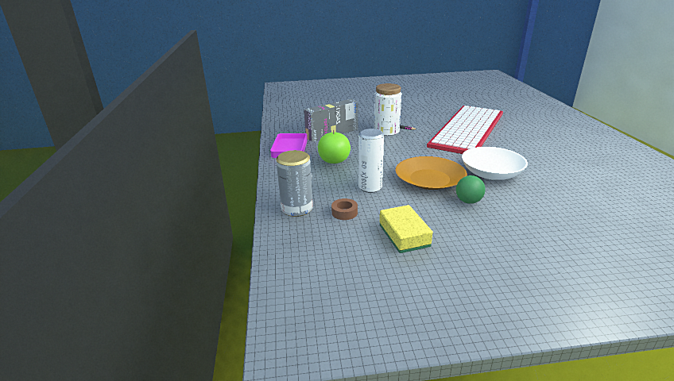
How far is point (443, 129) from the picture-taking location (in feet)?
3.945

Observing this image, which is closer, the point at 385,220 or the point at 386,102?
the point at 385,220

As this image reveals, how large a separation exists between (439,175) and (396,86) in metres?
0.324

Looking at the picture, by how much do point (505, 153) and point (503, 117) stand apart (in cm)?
35.7

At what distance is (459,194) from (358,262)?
28.3cm

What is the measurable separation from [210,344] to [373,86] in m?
1.128

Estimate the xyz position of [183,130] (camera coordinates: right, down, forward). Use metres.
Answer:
(-0.477, -0.186, 1.299)

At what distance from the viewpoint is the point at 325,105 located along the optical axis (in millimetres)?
1194

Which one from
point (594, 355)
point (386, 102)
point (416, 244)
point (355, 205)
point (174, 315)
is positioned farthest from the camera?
point (386, 102)

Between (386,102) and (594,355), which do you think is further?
(386,102)

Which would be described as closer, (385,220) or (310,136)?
(385,220)

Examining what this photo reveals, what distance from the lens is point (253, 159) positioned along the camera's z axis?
292.8 cm

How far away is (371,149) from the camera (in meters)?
0.873

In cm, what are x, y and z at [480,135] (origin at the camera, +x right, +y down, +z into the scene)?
(39.8, -15.3, 116.0)

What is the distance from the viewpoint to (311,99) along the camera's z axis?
1.536 m

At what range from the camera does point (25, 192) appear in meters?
0.513

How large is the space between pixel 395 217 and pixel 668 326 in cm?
42.8

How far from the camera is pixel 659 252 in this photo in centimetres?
72.6

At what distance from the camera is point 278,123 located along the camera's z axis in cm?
132.6

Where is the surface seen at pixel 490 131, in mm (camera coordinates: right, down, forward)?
(438, -169, 1197)

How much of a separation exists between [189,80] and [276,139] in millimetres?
499

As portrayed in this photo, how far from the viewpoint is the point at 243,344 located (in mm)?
1540

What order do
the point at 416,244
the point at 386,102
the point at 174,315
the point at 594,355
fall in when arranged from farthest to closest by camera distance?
1. the point at 386,102
2. the point at 174,315
3. the point at 416,244
4. the point at 594,355
